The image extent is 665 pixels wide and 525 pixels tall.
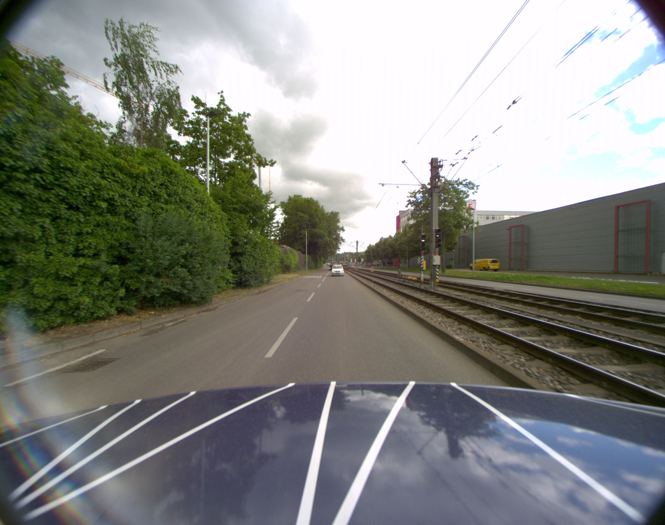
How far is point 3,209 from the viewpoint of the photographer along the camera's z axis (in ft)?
13.1

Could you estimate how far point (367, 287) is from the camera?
15303 millimetres

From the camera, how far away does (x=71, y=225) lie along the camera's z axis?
4.90m

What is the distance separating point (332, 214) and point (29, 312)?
191ft

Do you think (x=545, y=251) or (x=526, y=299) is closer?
(x=526, y=299)

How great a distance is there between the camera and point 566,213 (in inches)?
1252

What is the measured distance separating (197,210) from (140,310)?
12.3 ft

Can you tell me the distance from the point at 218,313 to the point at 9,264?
4.86 m

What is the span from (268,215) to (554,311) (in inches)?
602

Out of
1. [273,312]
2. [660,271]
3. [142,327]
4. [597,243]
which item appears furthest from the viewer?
[597,243]

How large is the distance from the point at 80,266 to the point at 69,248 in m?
0.42

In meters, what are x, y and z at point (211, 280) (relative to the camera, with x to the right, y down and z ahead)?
(-4.53, 0.58, 8.62)

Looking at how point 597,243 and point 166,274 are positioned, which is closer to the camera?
point 166,274

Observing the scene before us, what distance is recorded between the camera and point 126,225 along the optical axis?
19.8 feet

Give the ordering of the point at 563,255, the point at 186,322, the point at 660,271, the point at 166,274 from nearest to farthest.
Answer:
the point at 166,274 → the point at 186,322 → the point at 660,271 → the point at 563,255

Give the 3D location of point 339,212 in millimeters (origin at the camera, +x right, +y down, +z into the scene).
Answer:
(1392, -14189, 63648)

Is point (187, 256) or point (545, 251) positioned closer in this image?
point (187, 256)

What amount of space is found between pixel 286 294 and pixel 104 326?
26.6 feet

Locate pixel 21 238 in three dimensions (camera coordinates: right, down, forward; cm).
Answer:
(-560, -47, 418)

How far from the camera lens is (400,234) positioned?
258 feet

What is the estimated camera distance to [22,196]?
415cm

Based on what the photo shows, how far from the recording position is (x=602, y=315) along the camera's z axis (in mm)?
7055

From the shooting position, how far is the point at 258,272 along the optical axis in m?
13.4
